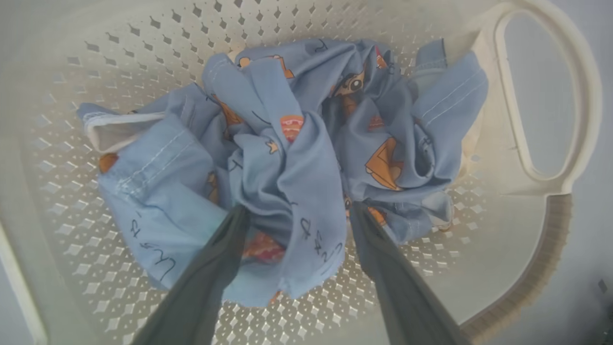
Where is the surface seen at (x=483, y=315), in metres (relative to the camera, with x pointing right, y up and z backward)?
(0.121, -0.101, -0.156)

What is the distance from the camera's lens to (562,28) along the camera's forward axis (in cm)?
11.1

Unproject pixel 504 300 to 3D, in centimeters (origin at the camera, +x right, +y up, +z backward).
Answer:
(13.7, -9.2, -15.6)

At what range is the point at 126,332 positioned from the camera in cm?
12.4

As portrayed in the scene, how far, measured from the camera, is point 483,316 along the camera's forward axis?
155 millimetres

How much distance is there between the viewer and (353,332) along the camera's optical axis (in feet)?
0.58

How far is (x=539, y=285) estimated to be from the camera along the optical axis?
14.4 cm

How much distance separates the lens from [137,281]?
0.14 m

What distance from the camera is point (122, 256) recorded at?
134 mm

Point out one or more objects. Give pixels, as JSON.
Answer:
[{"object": "clothes", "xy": [287, 157]}, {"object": "cream perforated basket", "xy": [584, 120]}]

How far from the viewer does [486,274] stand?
0.17 m
